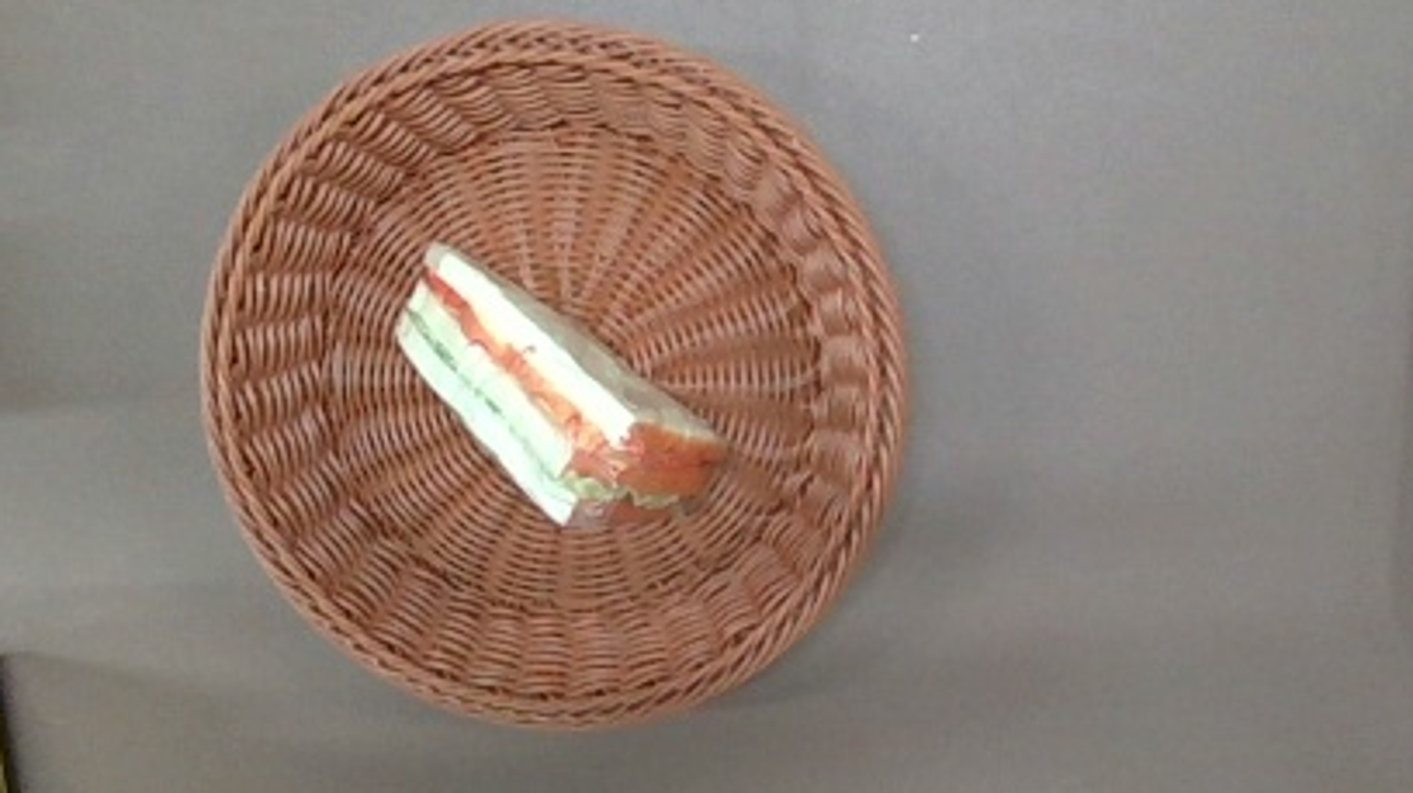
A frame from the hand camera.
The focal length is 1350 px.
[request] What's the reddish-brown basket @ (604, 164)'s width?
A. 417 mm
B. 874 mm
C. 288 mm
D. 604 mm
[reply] C.
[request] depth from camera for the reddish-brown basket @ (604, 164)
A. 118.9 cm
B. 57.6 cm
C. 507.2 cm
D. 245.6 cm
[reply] B.
